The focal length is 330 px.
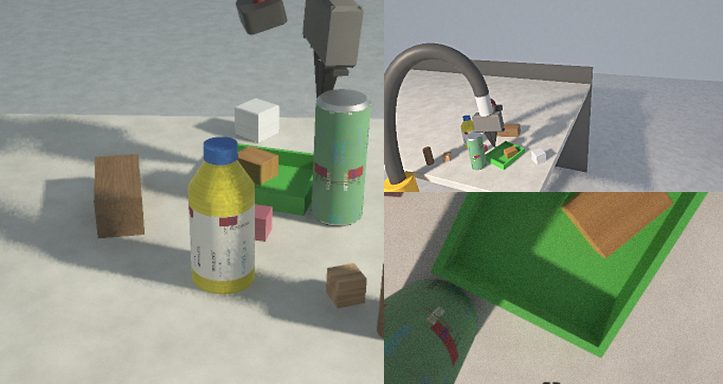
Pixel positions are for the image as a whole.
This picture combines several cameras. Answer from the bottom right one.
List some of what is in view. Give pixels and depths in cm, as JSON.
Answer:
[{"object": "tray", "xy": [542, 245], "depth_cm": 19.0}, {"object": "block", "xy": [618, 203], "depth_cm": 16.2}]

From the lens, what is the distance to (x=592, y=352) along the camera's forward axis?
188mm

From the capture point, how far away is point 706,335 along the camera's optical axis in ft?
0.699

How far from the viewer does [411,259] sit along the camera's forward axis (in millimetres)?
190

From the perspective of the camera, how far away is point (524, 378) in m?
0.213

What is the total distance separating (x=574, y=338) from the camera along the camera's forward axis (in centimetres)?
18.5

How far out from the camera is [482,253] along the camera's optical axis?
189mm

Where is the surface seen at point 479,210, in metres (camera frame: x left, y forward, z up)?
(0.042, 0.183, 0.043)

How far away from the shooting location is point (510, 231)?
0.187 m

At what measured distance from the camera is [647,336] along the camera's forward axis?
0.691 feet

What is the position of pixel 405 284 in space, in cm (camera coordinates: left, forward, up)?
(8.9, 19.3, 0.2)
